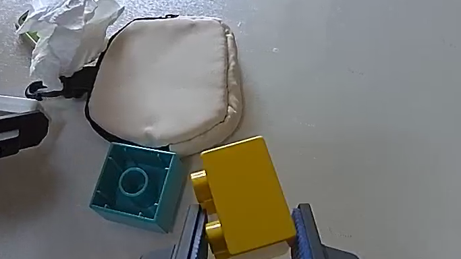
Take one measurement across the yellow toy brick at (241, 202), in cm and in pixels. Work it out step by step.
Real size ≈ 3.0 cm
Edge pixels: (225, 146), (255, 249)
Apparent size = √((255 - 225)² + (249 - 146)²) = 107 px
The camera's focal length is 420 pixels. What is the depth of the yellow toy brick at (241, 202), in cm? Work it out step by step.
Distance from the camera = focal length × real size / apparent size = 420 × 3.0 / 107 = 11.8 cm
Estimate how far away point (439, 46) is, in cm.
21.7
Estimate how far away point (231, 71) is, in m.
0.201
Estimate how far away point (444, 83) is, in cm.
20.5
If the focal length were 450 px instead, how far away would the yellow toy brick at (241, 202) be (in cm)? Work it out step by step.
Distance from the camera = focal length × real size / apparent size = 450 × 3.0 / 107 = 12.6 cm
